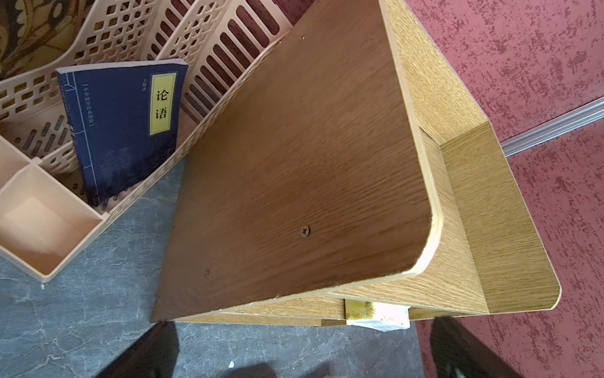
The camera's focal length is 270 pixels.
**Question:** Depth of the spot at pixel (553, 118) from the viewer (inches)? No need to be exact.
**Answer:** The depth is 28in.

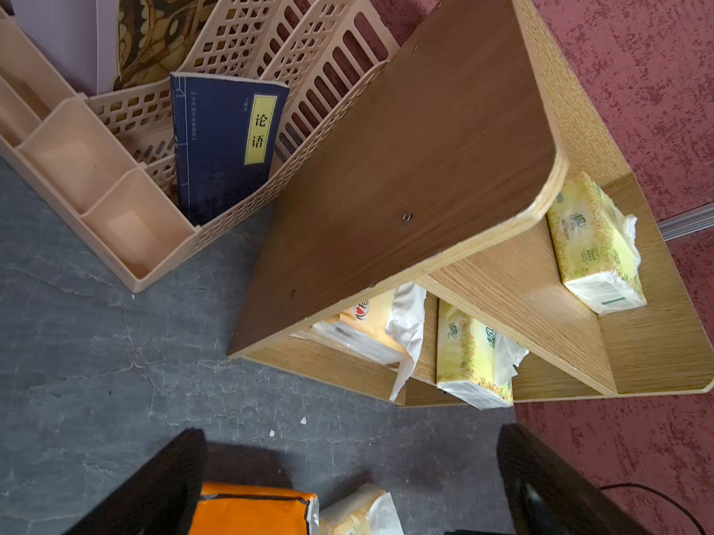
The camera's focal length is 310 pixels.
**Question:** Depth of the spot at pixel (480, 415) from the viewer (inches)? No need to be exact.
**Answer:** The depth is 27in.

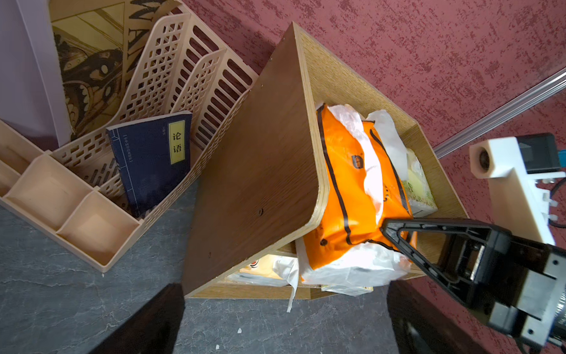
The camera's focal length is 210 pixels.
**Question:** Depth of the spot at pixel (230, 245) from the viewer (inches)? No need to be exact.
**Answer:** The depth is 10in.

